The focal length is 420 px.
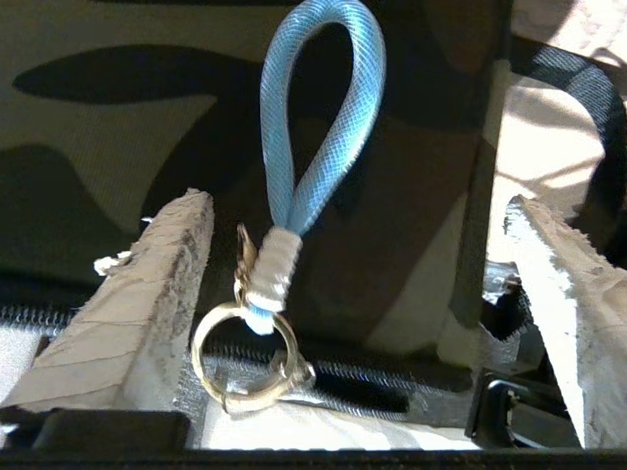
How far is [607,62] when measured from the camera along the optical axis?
210 millimetres

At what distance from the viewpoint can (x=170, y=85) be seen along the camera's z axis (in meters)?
0.132

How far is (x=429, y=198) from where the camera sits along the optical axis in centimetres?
14.8

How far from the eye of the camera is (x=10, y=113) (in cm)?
12.2

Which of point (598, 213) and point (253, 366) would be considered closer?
point (253, 366)

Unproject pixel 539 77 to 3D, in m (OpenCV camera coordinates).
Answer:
(0.124, -0.087, 0.229)

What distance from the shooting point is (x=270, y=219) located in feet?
0.448

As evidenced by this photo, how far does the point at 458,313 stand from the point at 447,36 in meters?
0.101

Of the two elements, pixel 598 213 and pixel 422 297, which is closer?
pixel 422 297

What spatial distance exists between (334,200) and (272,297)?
44 mm

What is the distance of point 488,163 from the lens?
157 millimetres

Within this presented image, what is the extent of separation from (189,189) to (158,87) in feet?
0.109

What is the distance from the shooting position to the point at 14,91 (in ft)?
0.408

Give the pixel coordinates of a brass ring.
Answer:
[245, 359]

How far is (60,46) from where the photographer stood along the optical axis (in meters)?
0.129

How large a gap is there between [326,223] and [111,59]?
0.083 m

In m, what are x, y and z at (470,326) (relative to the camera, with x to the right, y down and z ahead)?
(0.056, 0.032, 0.149)

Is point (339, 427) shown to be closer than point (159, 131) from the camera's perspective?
No
